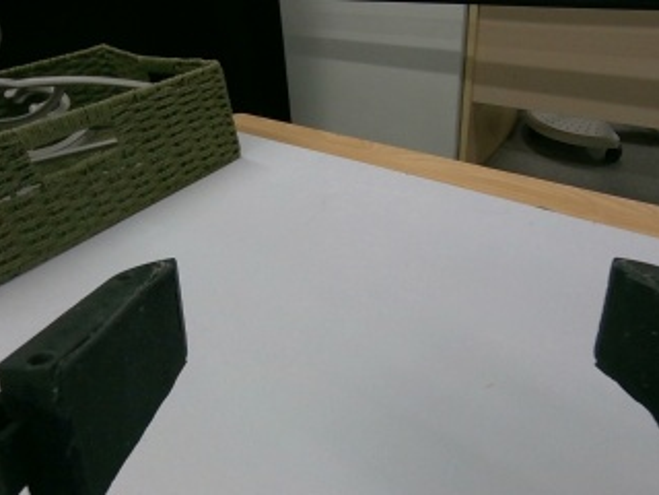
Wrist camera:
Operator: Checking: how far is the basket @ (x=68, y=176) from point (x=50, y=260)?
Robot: roughly 0.082 m
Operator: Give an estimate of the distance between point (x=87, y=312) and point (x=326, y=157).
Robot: roughly 0.504 m
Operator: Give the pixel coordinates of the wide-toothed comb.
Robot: not in the image
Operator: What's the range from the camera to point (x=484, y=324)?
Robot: roughly 0.314 m
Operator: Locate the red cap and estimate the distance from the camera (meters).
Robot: not in view
